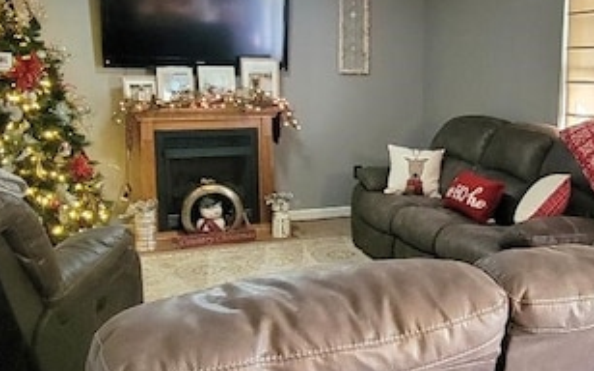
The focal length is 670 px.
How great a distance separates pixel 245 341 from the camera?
1.19m

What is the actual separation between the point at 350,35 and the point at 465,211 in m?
2.58

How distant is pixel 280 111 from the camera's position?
18.7ft

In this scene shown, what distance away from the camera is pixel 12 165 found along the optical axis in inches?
186

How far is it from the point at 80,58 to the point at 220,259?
194cm

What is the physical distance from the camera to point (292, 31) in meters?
5.98

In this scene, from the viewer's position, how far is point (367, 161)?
20.9 ft

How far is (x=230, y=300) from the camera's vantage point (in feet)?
4.23

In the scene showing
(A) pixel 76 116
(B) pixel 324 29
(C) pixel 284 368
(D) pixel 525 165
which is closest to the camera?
(C) pixel 284 368

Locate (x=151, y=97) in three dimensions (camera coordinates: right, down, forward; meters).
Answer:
(-1.11, -0.69, 5.57)

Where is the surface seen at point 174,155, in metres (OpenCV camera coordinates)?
(-0.93, -0.24, 5.54)

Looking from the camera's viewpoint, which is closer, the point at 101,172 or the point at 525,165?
the point at 525,165

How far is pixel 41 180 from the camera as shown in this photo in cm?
482

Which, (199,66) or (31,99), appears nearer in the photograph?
(31,99)

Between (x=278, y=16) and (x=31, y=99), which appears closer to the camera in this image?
(x=31, y=99)

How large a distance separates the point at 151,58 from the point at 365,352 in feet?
15.5

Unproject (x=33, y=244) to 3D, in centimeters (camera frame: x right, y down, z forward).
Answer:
(-93, 21, 266)

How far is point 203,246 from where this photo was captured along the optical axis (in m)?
5.47

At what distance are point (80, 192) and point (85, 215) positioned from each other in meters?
0.17

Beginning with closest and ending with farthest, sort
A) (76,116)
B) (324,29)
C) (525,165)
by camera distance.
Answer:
1. (525,165)
2. (76,116)
3. (324,29)

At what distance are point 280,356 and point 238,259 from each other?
389 centimetres

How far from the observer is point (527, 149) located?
4207mm

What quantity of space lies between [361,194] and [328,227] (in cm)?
95
